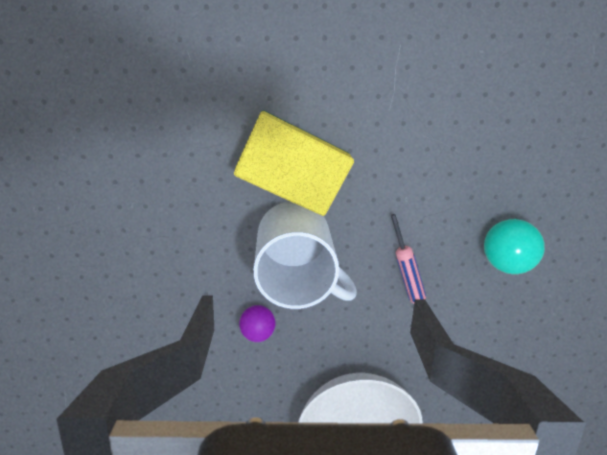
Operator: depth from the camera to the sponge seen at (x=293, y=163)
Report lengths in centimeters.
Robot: 42.6
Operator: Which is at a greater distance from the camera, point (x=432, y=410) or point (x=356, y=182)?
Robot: point (x=432, y=410)
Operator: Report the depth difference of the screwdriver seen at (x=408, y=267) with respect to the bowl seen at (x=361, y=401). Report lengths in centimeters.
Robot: -8.3
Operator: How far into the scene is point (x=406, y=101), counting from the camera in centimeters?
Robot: 44.1
